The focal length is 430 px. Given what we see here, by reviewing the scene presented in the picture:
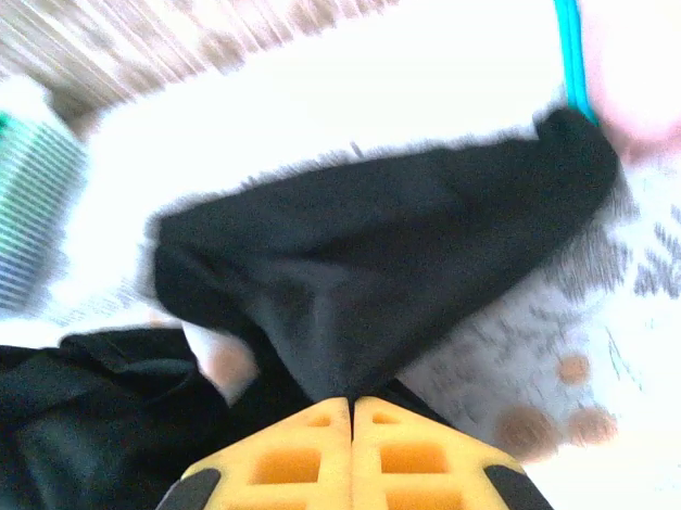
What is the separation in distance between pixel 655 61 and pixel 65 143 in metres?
0.68

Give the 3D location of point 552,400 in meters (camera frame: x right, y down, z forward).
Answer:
(0.141, 0.097, 0.277)

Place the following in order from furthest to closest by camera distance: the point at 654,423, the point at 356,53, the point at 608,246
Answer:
the point at 356,53 > the point at 608,246 > the point at 654,423

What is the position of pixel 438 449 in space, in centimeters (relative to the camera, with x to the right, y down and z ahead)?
(1.6, 3.2, 6.9)

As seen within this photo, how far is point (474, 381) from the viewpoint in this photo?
302 mm

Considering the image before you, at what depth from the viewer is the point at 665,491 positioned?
9.35 inches

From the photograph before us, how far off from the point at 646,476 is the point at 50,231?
697mm

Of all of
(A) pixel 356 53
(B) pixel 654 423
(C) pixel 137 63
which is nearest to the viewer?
(B) pixel 654 423

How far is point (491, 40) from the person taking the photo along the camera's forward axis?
0.41 m

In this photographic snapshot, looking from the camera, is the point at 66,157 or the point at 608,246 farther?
the point at 66,157

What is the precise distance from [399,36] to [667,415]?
421 mm

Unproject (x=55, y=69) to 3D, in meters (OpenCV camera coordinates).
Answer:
(-0.411, -0.268, 0.612)

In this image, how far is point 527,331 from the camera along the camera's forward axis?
29.9 centimetres

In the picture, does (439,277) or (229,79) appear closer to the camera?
(439,277)

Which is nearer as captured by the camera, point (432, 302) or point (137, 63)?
point (432, 302)

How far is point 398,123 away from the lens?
0.42m

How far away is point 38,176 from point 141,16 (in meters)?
0.25

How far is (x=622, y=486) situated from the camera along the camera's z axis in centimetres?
24.5

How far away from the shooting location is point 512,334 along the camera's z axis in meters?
0.30

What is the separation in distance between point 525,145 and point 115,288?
46.1cm

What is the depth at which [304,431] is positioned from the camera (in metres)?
0.07

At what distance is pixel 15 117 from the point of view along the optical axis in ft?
1.90

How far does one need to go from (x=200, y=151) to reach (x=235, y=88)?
0.10 meters
